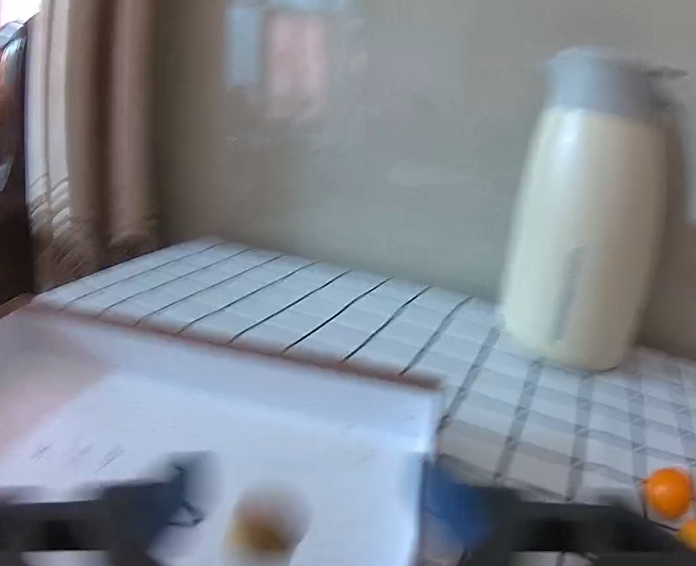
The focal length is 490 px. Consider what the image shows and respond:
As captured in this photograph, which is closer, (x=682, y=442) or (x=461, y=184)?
(x=682, y=442)

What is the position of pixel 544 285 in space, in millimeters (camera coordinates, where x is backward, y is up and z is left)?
(-391, 1, -164)

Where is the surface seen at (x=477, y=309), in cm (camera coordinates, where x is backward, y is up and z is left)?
(-50.9, -2.5, -13.6)

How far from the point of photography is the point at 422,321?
1.529 ft

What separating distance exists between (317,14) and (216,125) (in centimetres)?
21.4

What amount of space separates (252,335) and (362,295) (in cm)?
14.5

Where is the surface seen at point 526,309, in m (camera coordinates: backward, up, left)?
(-0.413, -0.020, -0.156)

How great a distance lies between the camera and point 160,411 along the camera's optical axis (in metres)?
0.295

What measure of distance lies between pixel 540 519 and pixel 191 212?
708 millimetres

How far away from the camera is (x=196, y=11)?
2.044 feet

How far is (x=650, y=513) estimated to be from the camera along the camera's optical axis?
0.751 ft

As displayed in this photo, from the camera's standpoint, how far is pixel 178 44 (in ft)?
2.134

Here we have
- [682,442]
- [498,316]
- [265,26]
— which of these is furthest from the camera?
[265,26]

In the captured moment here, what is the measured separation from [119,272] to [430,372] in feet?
1.239

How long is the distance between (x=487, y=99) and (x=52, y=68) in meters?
0.581

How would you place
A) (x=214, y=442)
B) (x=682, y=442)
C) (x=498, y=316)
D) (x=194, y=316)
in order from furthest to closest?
(x=498, y=316) → (x=194, y=316) → (x=682, y=442) → (x=214, y=442)

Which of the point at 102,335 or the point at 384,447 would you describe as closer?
the point at 384,447

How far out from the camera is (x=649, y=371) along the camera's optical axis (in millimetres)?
404

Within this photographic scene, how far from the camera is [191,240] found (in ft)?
2.385

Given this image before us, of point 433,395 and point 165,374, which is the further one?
point 165,374

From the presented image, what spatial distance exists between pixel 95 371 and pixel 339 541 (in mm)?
225

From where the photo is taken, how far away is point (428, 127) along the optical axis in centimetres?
53.1

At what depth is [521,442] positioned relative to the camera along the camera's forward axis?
0.300 metres
